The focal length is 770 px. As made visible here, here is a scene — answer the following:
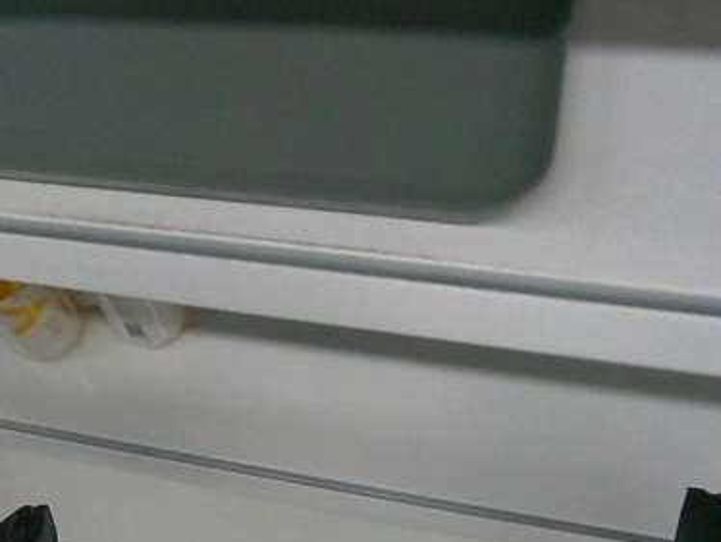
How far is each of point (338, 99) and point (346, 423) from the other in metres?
0.289

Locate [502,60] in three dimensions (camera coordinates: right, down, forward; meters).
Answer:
(0.063, -0.094, 0.370)

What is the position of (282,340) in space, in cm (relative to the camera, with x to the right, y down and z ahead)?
(-6.4, 5.7, 63.0)

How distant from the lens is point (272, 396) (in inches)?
23.76

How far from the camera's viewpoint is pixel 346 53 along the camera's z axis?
0.385 metres

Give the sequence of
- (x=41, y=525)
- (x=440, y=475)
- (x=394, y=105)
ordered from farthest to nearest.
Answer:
(x=440, y=475) → (x=394, y=105) → (x=41, y=525)

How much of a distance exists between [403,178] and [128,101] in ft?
0.483

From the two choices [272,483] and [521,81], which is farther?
[272,483]

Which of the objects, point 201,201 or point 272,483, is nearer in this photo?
point 201,201

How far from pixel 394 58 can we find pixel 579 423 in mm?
313

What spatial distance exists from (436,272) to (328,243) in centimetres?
4.6

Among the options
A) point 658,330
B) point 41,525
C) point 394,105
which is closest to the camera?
point 41,525

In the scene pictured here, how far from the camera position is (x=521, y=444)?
55.5 centimetres

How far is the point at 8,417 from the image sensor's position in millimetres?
626

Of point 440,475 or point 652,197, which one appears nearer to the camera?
point 652,197

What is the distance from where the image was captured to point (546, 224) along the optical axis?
1.041ft

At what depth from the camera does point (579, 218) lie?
318mm

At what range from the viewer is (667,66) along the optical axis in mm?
364

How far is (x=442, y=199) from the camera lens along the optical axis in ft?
1.057

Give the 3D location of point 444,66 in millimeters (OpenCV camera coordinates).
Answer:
(38, -93, 371)

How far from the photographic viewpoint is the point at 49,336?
0.589m

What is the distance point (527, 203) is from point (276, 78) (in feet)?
0.448

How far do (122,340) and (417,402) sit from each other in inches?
10.00
